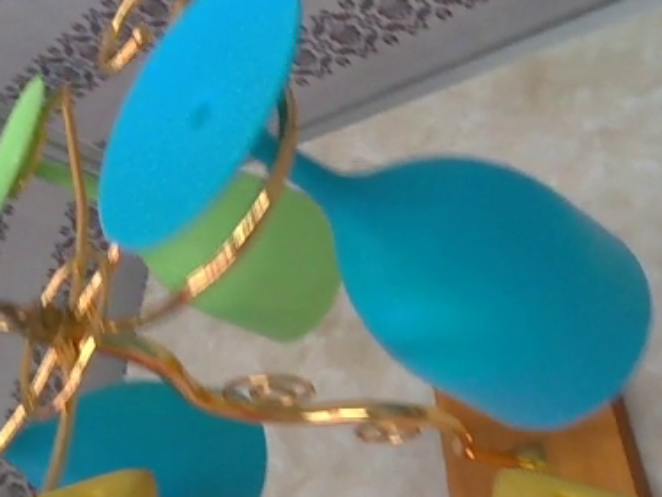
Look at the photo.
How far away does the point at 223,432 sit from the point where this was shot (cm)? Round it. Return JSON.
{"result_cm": 34}

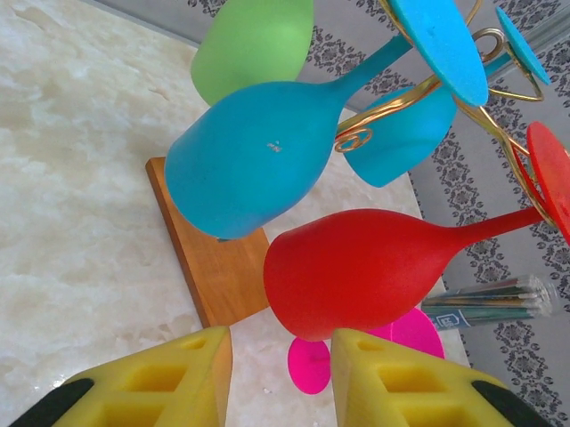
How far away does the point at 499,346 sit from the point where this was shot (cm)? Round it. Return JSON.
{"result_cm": 71}

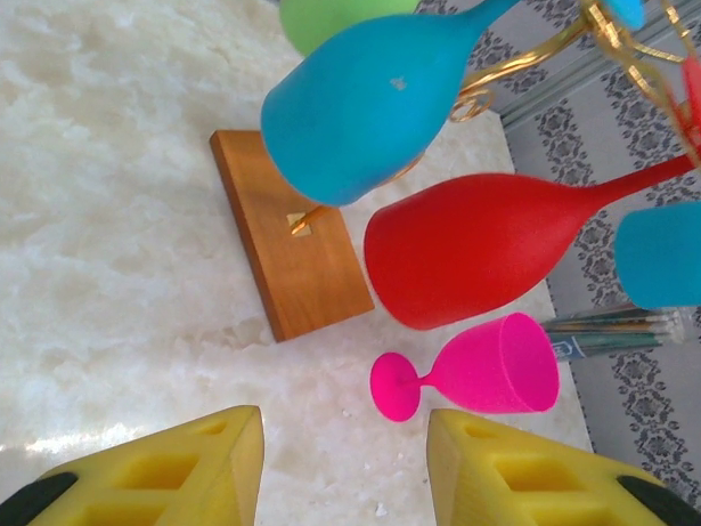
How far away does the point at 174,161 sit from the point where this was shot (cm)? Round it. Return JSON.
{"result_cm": 41}

